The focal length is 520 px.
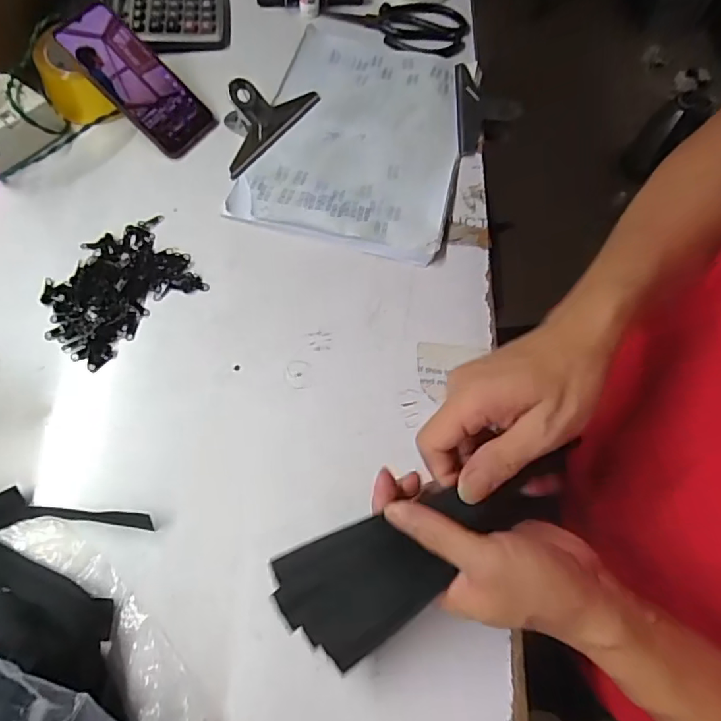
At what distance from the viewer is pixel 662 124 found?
1.593m

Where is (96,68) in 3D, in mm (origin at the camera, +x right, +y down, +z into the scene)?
(-271, -299, 488)

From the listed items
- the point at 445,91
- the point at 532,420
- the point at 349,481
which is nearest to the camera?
the point at 532,420

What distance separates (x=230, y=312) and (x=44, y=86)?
0.355 m

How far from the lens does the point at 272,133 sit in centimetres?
53.2

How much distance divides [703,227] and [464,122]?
0.297 metres

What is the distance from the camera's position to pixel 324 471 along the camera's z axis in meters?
0.396

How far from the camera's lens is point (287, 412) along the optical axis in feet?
1.348

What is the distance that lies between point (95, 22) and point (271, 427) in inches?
18.04

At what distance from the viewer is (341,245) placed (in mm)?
482

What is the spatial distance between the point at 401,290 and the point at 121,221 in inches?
11.06

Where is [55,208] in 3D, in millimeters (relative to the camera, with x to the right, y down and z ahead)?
(-315, -156, 489)

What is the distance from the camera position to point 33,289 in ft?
1.456

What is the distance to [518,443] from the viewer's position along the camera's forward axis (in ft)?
1.024

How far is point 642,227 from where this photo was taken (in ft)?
1.210

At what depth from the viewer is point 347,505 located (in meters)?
0.387

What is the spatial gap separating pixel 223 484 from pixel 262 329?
138mm

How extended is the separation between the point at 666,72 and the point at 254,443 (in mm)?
2240

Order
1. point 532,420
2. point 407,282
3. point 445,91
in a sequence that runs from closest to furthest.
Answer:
point 532,420
point 407,282
point 445,91

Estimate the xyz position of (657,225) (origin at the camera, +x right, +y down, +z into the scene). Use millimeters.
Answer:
(190, -90, 364)

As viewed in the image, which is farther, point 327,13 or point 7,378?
point 327,13

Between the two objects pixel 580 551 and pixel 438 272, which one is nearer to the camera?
pixel 580 551

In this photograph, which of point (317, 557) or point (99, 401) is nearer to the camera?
point (317, 557)
